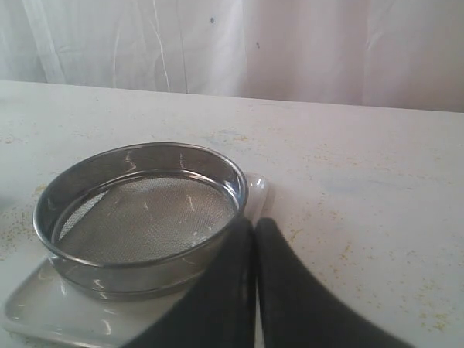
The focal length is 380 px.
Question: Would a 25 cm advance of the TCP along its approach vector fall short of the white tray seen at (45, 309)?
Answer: Nope

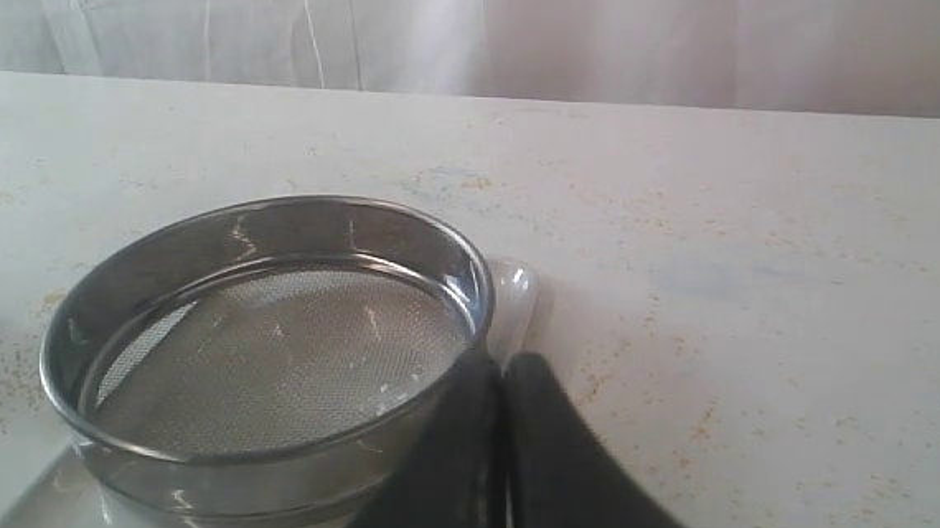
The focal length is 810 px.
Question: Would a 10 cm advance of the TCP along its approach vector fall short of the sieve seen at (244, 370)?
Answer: Yep

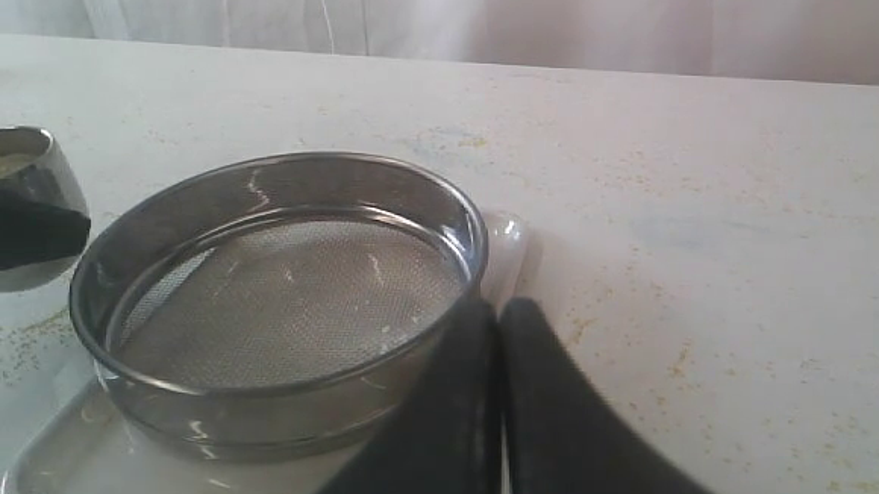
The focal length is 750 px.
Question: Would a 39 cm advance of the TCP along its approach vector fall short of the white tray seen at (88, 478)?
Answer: Nope

